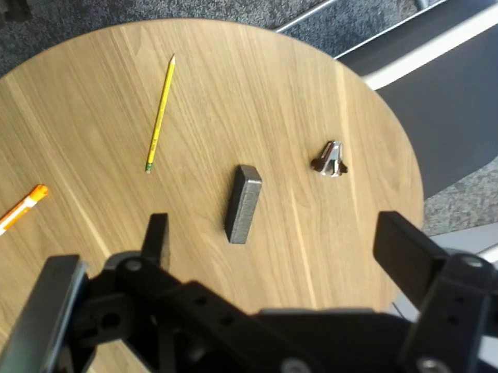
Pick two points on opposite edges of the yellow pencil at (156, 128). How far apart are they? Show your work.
Real size ≈ 18.5 cm
Endpoints: (147, 172), (173, 55)
Size in the image = √((173 - 147)² + (172 - 55)²) = 120 px
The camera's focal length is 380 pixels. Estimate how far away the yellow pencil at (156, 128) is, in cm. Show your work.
Depth = focal length × real size / size in the image = 380 × 18.5 / 120 = 58.6 cm
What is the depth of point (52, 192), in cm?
60.6
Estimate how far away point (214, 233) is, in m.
0.691
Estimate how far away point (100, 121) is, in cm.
56.2
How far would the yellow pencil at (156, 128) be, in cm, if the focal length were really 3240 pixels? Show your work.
Depth = focal length × real size / size in the image = 3240 × 18.5 / 120 = 499.5 cm
